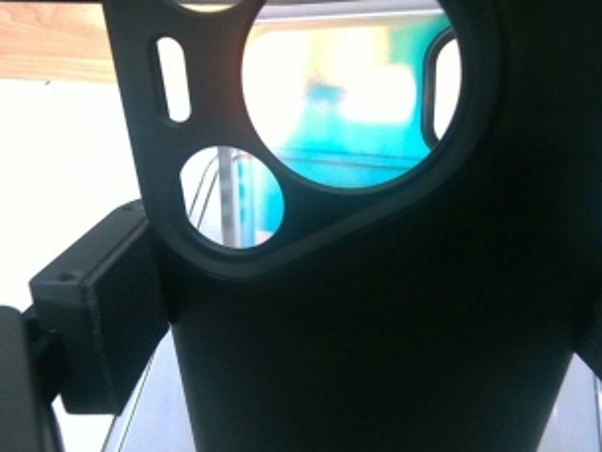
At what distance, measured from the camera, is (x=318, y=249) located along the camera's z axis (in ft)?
0.241

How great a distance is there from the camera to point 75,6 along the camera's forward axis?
0.334m

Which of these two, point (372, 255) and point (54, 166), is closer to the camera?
point (372, 255)

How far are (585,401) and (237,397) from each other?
118 mm

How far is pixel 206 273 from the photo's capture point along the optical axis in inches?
3.11

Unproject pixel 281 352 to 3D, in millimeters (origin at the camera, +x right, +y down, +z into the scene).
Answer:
(-4, 25, 84)

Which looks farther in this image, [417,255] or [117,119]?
[117,119]

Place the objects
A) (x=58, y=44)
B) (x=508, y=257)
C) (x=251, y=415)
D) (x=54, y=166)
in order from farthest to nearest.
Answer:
(x=58, y=44)
(x=54, y=166)
(x=251, y=415)
(x=508, y=257)

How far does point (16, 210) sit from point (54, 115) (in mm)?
62

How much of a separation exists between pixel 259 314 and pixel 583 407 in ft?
0.399

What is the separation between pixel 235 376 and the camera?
0.287 ft

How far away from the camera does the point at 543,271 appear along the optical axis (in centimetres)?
7.0

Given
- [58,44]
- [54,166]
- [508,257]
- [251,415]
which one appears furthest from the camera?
[58,44]

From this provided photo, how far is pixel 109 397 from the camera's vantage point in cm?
7.3

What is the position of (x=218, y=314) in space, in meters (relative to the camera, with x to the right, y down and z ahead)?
(-0.016, 0.017, 0.082)

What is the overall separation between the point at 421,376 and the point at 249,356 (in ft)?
0.111

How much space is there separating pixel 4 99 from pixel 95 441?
212mm

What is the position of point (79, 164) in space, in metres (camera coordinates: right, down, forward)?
(-0.115, -0.032, 0.229)

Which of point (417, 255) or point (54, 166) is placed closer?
point (417, 255)

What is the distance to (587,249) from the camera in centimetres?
6.8

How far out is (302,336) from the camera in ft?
0.267

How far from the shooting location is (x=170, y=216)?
0.078 meters
